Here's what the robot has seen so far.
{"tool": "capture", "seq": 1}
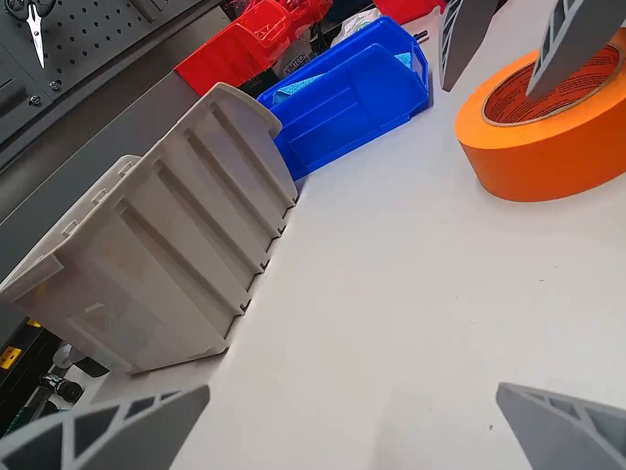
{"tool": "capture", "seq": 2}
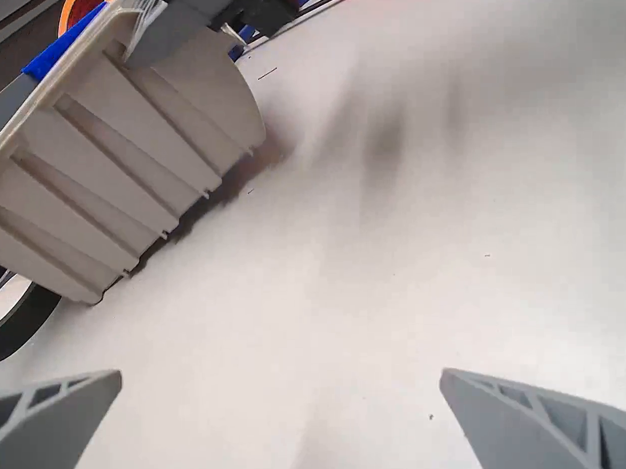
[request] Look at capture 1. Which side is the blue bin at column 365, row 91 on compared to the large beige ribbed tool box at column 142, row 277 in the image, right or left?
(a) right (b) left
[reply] (a)
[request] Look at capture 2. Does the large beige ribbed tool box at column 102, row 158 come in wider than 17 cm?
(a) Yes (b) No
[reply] (b)
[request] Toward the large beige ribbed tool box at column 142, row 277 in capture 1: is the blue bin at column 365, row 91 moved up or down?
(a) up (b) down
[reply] (b)
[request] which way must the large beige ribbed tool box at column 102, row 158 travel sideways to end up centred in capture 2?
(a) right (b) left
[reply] (a)
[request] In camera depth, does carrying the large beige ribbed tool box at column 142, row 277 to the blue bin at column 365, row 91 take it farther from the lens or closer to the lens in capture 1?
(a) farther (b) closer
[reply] (a)
